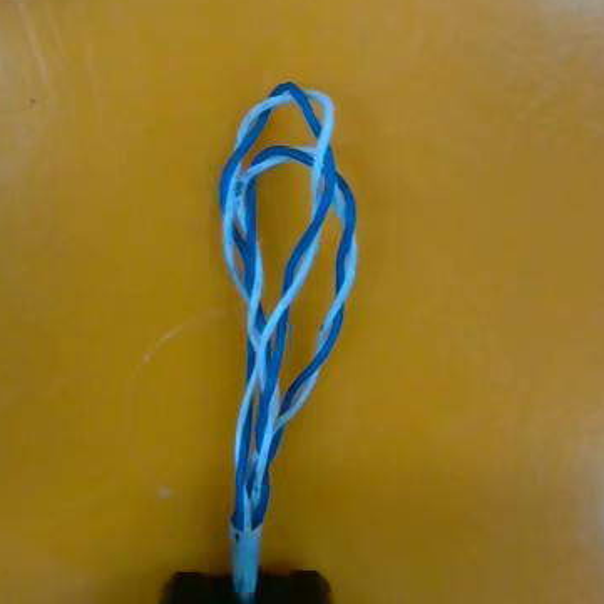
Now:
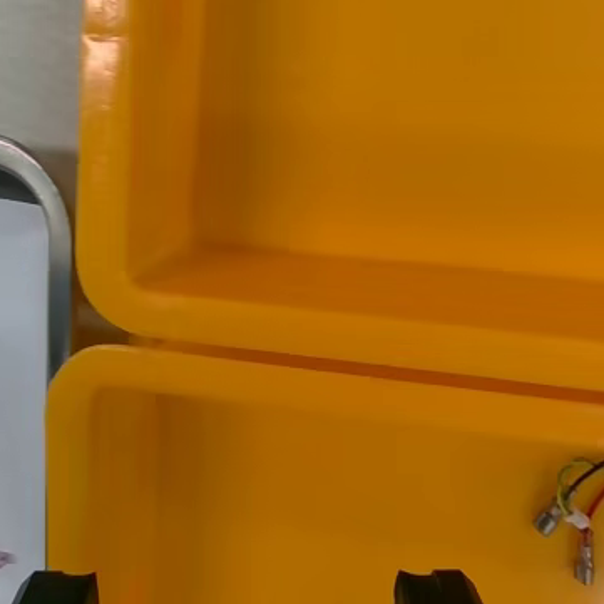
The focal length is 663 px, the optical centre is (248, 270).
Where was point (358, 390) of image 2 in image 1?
out of view
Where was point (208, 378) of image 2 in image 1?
out of view
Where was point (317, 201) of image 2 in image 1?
out of view
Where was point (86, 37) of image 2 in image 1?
out of view
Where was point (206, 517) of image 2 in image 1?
out of view
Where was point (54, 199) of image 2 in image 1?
out of view
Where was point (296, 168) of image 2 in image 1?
out of view
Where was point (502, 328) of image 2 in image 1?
out of view
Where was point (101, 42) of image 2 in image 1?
out of view
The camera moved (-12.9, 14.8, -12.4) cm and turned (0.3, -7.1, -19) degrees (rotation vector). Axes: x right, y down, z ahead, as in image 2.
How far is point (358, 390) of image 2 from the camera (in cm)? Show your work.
Match in image 1: out of view, so can't triangulate
Depth by eye ≈ 20.4 cm
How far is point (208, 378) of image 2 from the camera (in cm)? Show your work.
Match in image 1: out of view, so can't triangulate
Depth by eye ≈ 21.2 cm
